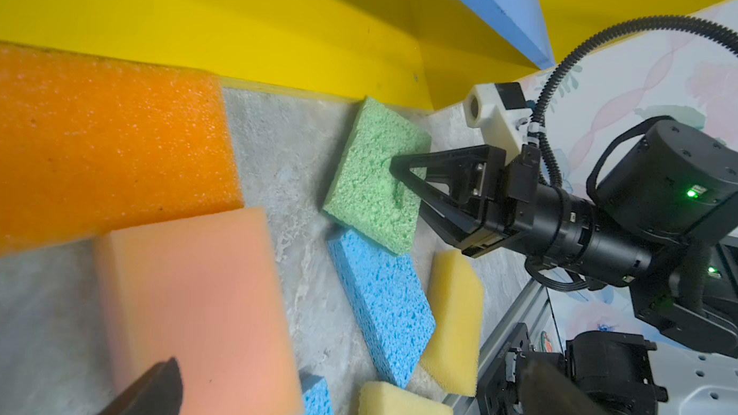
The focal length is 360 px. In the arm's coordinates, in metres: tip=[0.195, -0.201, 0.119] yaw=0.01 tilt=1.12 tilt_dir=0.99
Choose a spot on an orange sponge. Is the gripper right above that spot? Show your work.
Orange sponge: at (38, 147)
Where the gripper would land: (192, 366)
Gap right in the picture ≈ -0.065 m
Gap up in the picture ≈ 0.069 m
Picture right, in the arm's axes = (cos(yaw), sin(yaw)) = (cos(0.01), sin(0.01)) = (1.000, 0.010)
Picture up, in the arm's axes = (-sin(yaw), cos(yaw)) = (-0.010, 1.000)
Move = gap right × picture right + gap up × picture up = -0.065 × (1.000, 0.010) + 0.069 × (-0.010, 1.000) = (-0.066, 0.068) m
Target = tip + move = (0.195, -0.201) + (-0.066, 0.068) = (0.129, -0.133) m
Length of the move = √((-0.066)² + 0.068²) = 0.095 m
Lined up (within 0.02 m)? 0.095 ≥ 0.02, so no
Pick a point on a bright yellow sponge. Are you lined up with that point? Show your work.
Bright yellow sponge: at (449, 360)
Where the gripper would land: (192, 366)
Gap right in the picture ≈ 0.243 m
Gap up in the picture ≈ -0.013 m
Picture right, in the arm's axes = (cos(yaw), sin(yaw)) = (cos(0.01), sin(0.01)) = (1.000, 0.010)
Picture up, in the arm's axes = (-sin(yaw), cos(yaw)) = (-0.010, 1.000)
Move = gap right × picture right + gap up × picture up = 0.243 × (1.000, 0.010) + (-0.013) × (-0.010, 1.000) = (0.243, -0.011) m
Target = tip + move = (0.195, -0.201) + (0.243, -0.011) = (0.438, -0.212) m
Length of the move = √(0.243² + (-0.011)²) = 0.243 m
Lined up (within 0.02 m)? 0.243 ≥ 0.02, so no
